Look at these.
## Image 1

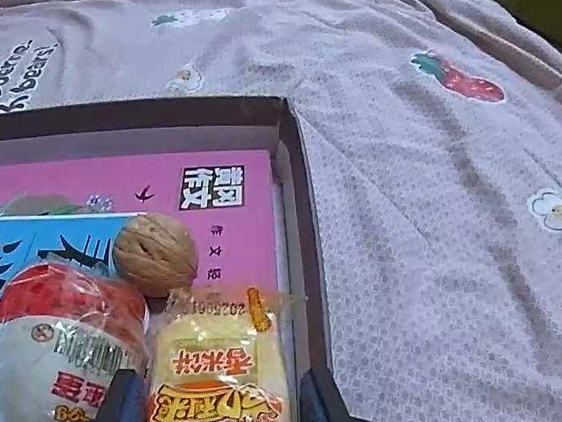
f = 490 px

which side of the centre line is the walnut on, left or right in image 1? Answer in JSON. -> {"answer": "left"}
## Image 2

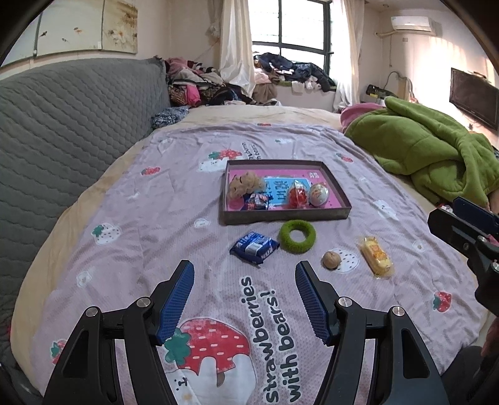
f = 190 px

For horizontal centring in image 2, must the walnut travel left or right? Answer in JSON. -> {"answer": "left"}
